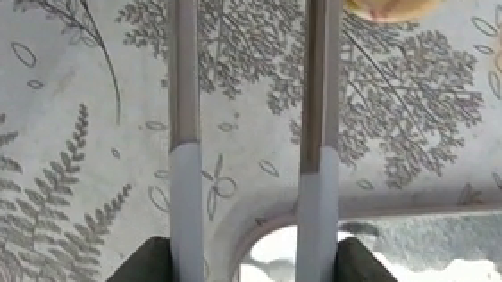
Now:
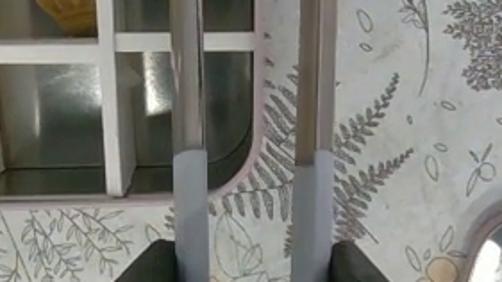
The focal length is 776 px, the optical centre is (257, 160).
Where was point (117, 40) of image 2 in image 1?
out of view
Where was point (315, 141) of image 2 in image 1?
moved
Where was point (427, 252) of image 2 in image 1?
out of view
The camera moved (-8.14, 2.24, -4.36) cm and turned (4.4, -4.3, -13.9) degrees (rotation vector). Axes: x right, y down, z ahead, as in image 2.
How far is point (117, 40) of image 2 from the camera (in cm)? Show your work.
Match in image 1: out of view, so can't triangulate
Estimated depth ≈ 21.8 cm
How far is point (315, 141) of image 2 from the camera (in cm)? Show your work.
Match in image 1: it moved, so can't triangulate
Estimated depth ≈ 13.4 cm
